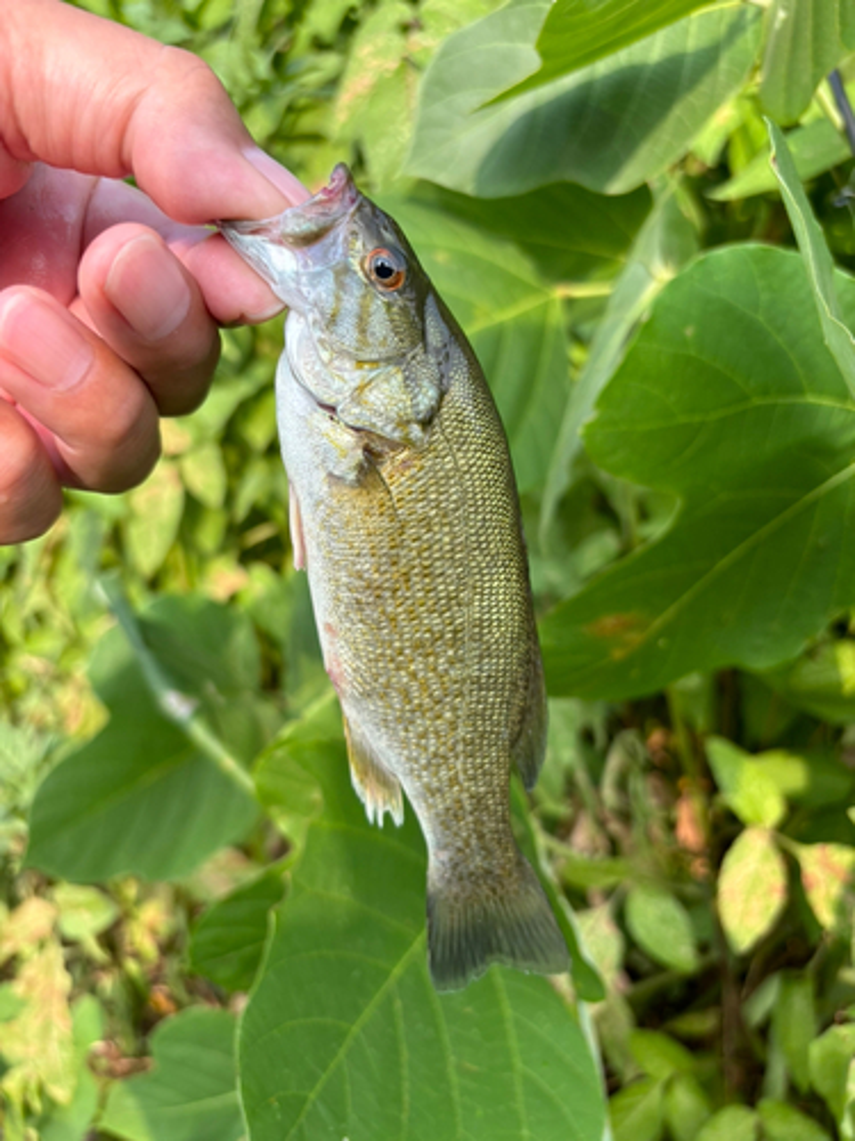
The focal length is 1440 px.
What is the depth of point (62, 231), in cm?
27.5
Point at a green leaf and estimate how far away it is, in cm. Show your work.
Location: (614, 334)
Edges: (541, 539), (678, 201)
Span in pixels = sqrt((678 - 541)**2 + (539 - 201)**2) = 365 px
Real span ~ 7.2 cm
Distance from the camera = focal length * real span / span in pixels = 1440 * 7.2 / 365 = 28.4 cm
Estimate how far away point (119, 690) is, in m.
0.36
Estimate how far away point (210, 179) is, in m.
0.24
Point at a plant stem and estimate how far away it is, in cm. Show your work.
Location: (172, 694)
Edges: (99, 580), (254, 797)
Span in pixels = sqrt((254 - 99)**2 + (797 - 580)**2) = 267 px
Real span ~ 6.7 cm
Distance from the camera = focal length * real span / span in pixels = 1440 * 6.7 / 267 = 36.1 cm
